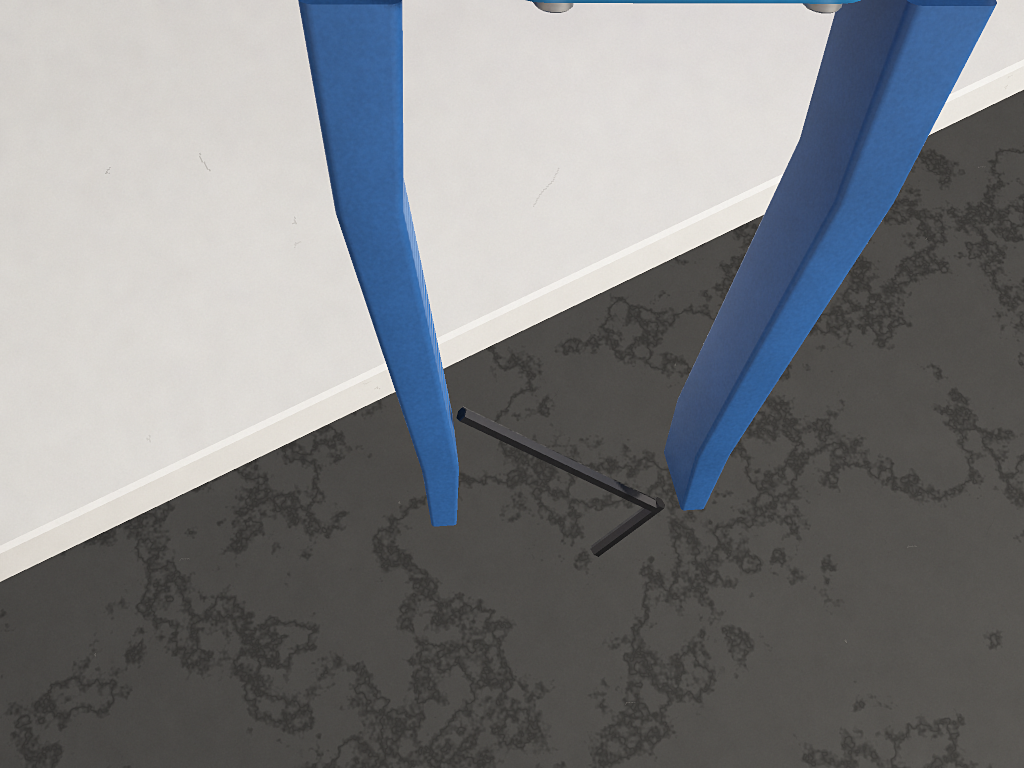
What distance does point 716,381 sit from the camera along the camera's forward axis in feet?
0.69

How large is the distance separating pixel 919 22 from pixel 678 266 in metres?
1.26

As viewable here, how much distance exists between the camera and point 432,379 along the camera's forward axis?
0.19 meters

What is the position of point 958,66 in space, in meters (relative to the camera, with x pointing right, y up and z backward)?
(0.064, 0.046, -0.154)

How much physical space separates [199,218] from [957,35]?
0.34m

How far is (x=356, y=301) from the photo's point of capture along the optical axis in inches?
16.43

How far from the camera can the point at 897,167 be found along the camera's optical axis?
166 mm

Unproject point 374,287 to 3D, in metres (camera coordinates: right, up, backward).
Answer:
(-0.022, 0.015, -0.171)

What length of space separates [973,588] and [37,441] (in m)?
1.13

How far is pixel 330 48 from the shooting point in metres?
0.14

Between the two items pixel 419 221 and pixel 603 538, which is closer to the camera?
pixel 603 538

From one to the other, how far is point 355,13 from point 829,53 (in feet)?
0.26

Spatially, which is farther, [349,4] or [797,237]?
[797,237]

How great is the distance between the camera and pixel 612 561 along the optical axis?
1257 millimetres

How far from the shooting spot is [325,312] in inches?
16.37

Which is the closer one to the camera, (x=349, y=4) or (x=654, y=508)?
(x=349, y=4)

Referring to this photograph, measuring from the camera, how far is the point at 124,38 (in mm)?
461
